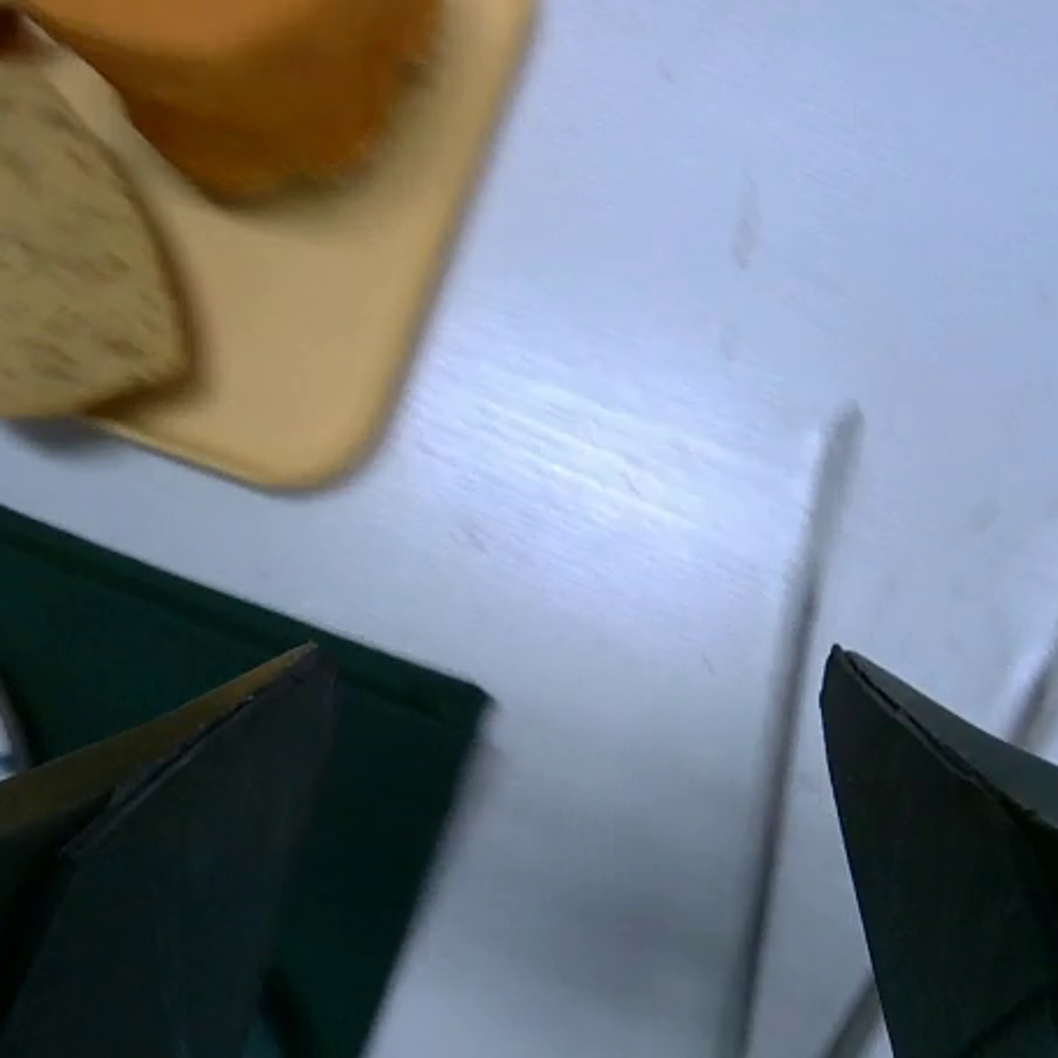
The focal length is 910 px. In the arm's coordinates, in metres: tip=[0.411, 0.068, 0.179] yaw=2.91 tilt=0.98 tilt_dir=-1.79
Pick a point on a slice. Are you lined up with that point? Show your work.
Slice: at (24, 295)
Going straight down, the gripper lands at: (608, 665)
Error right in the picture: about -0.183 m
Error up in the picture: about 0.115 m
Picture right, in the arm's axes = (cos(yaw), sin(yaw)) = (cos(2.91), sin(2.91)) = (-0.973, 0.230)
Picture up, in the arm's axes = (-sin(yaw), cos(yaw)) = (-0.230, -0.973)
Move = error right * picture right + error up * picture up = -0.183 * (-0.973, 0.230) + 0.115 * (-0.230, -0.973) = (0.152, -0.154) m
Target = tip + move = (0.411, 0.068) + (0.152, -0.154) = (0.563, -0.086) m
Length of the move = sqrt(0.152^2 + (-0.154)^2) = 0.216 m
Lined up (within 0.02 m)? 0.216 >= 0.02, so no
